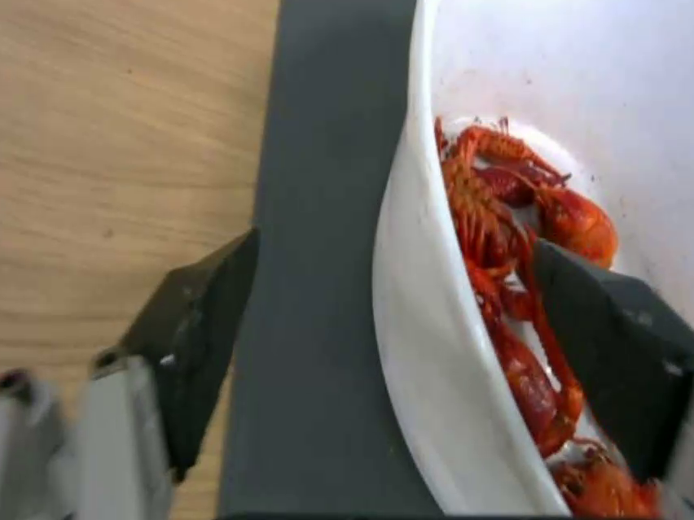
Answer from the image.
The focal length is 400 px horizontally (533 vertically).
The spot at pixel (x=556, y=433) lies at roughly 163 mm from the camera.
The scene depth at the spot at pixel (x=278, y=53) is 226 mm.
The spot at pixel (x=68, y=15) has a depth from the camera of 196 mm.
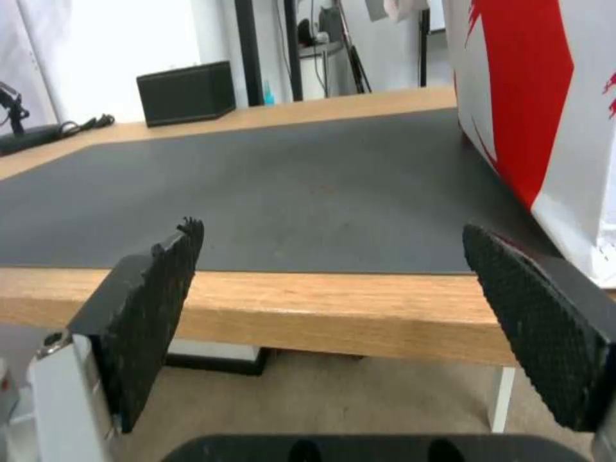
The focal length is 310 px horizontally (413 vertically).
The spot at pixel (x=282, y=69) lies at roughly 1567 mm from the camera.
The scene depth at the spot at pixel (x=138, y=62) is 906 mm.
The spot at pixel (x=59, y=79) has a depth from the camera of 973 mm.
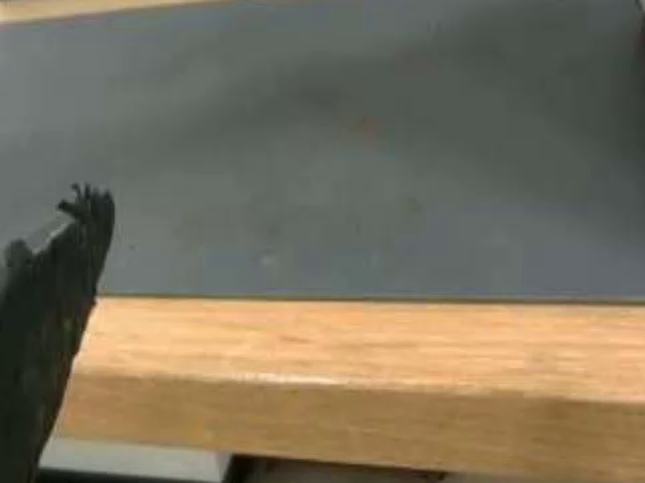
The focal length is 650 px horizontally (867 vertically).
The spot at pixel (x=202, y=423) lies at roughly 236 mm from the camera.
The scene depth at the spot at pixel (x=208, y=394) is 228 mm.
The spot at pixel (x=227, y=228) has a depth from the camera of 283 mm.
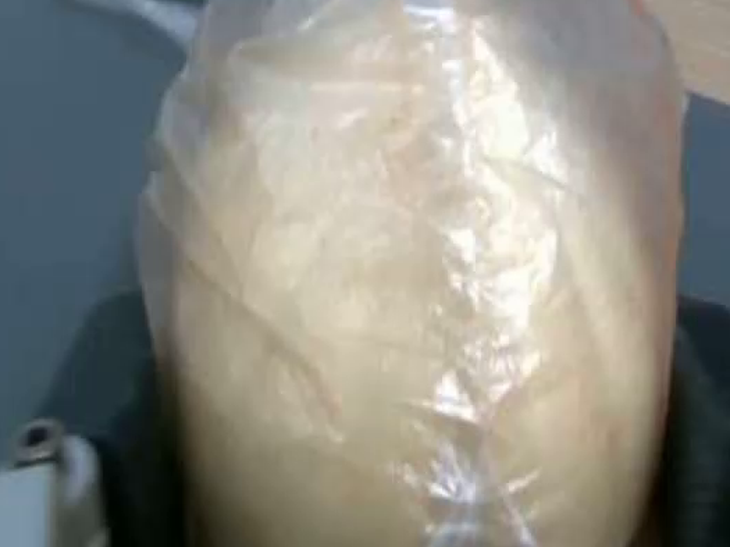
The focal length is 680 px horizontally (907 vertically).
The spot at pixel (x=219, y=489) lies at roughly 93 mm from the camera.
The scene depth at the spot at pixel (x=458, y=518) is 82 mm.
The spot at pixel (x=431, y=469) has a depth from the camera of 83 mm.
